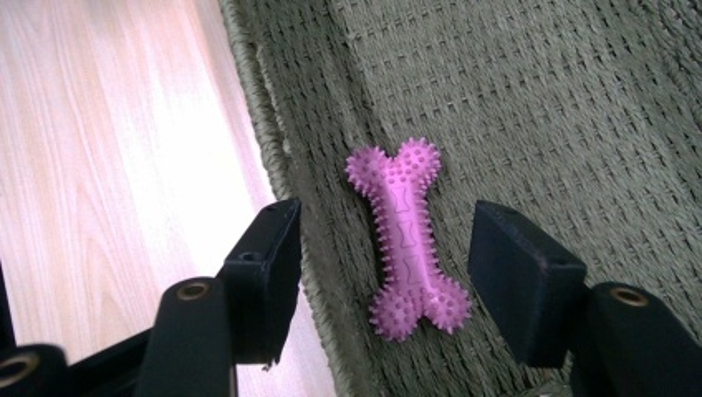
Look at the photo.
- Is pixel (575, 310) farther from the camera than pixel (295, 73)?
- No
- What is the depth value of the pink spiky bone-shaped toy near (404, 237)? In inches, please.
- 8.2 in
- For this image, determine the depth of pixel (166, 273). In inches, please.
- 9.8 in
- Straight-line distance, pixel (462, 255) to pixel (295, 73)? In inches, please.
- 6.8 in
